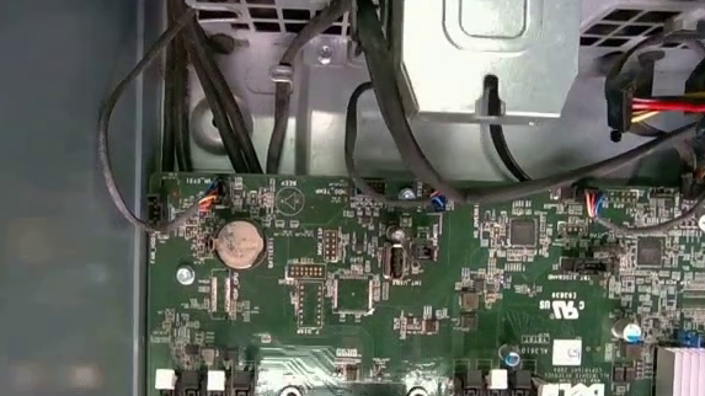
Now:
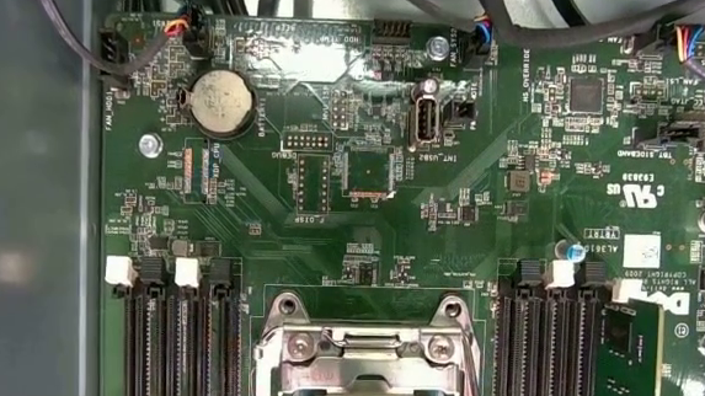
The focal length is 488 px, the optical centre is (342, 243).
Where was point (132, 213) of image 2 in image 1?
[171, 326]
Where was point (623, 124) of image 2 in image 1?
[552, 254]
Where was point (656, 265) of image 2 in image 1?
[578, 362]
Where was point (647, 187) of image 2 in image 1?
[571, 303]
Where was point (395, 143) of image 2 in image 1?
[374, 271]
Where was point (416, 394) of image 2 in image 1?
out of view
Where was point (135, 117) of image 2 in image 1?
[173, 253]
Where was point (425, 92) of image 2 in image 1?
[395, 241]
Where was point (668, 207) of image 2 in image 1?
[588, 317]
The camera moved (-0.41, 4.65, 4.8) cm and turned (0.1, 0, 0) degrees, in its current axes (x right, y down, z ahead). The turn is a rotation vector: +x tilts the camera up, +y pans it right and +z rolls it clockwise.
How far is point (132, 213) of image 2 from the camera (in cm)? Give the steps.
Same point in image 1: (171, 326)
Lens distortion: small
Corrected for the turn = (171, 326) rotated by (-0.1, 0, 0) degrees = (171, 327)
Shift in y = 327 - 213 = 114 px
Pixels from centre = 327 - 243 = 84 px
Depth = (focal length · move down - pixels from centre · move ahead) / shift = (488 · 4.65 - 84 · 4.8) / 114 = (2269.2 - 403.2) / 114 = 1866 / 114 = 16.4 cm
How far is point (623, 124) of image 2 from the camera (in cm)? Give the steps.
Same point in image 1: (552, 254)
Lens distortion: small
Corrected for the turn = (552, 254) rotated by (-0.1, 0, 0) degrees = (552, 255)
Shift in y = 255 - 124 = 131 px
Pixels from centre = 255 - 243 = 12 px
Depth = (focal length · move down - pixels from centre · move ahead) / shift = (488 · 4.65 - 12 · 4.8) / 131 = (2269.2 - 57.6) / 131 = 2211.6 / 131 = 16.9 cm
